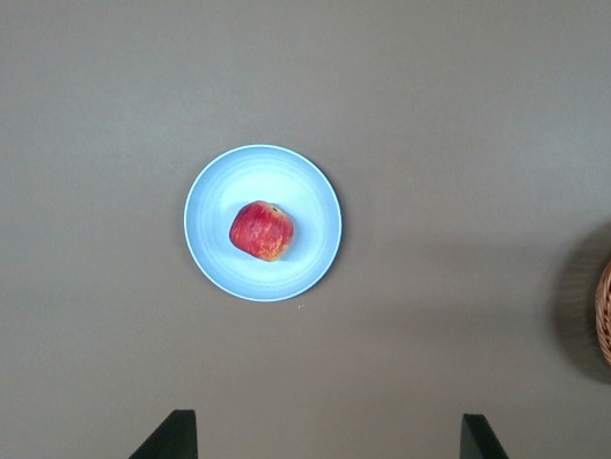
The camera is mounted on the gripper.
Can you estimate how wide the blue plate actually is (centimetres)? 20 cm
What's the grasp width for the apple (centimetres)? 7 cm
